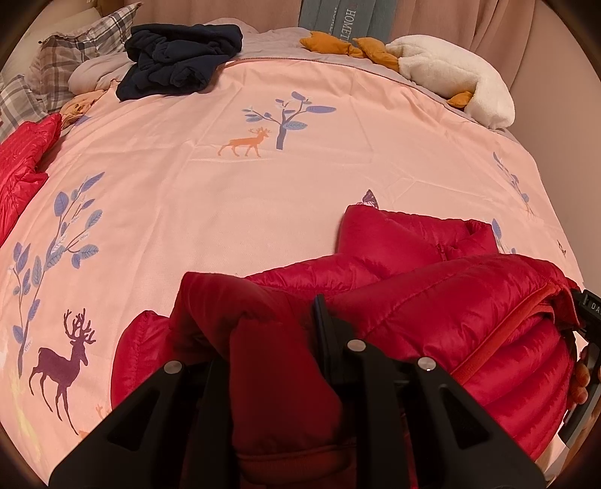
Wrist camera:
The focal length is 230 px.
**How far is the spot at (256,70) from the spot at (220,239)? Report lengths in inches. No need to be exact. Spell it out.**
seventeen inches

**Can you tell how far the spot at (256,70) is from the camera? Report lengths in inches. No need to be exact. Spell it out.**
sixteen inches

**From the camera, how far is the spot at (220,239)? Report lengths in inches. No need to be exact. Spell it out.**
eight inches

